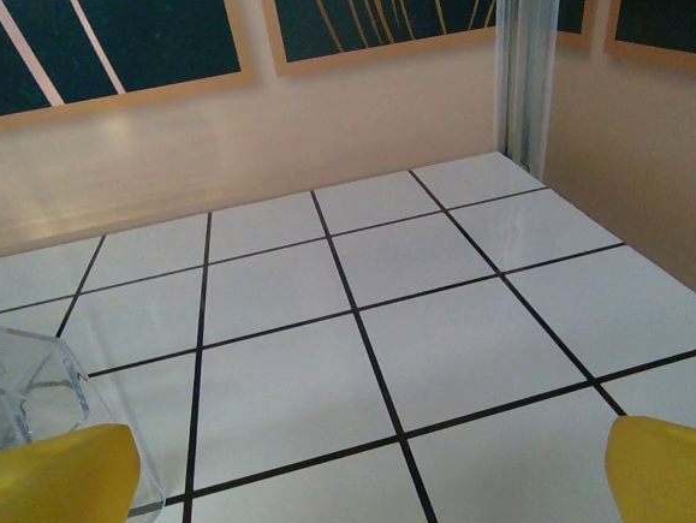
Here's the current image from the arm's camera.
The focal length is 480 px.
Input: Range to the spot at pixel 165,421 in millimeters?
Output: 248 mm.
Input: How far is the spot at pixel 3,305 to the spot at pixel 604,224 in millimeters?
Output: 501 mm.
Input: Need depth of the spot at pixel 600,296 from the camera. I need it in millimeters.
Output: 282 mm.
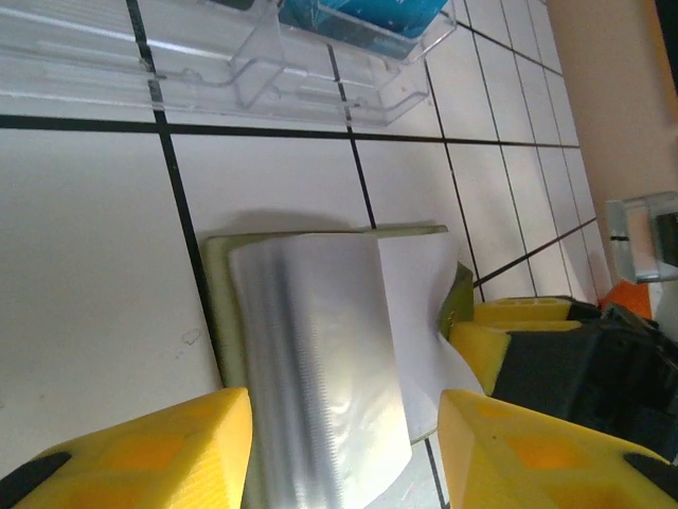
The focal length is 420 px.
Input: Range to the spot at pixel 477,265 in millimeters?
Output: 290 mm.
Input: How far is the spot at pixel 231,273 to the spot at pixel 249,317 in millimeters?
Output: 17 mm.
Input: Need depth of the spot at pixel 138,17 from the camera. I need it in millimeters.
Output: 139 mm.
